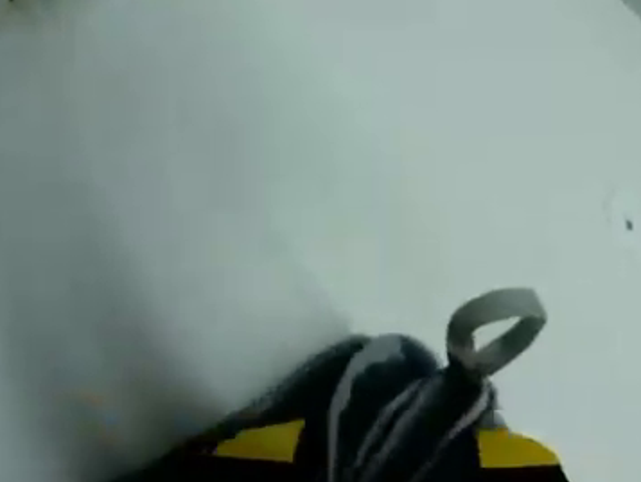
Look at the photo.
how much deeper in the frame is point <570, 89> than point <422, 344>
No need to be exact. 0.11 m.
Is point <437, 36> farther from the camera than point <586, 401>? Answer yes or no. Yes.
Need depth of point <103, 322> from the camera. No need to be exact. 0.15 m.
